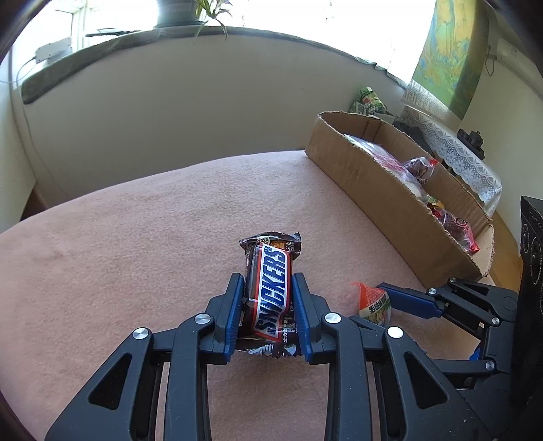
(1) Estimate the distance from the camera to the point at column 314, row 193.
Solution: 21.8cm.
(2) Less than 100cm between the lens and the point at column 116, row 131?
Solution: Yes.
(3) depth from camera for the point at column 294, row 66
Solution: 50.8cm.
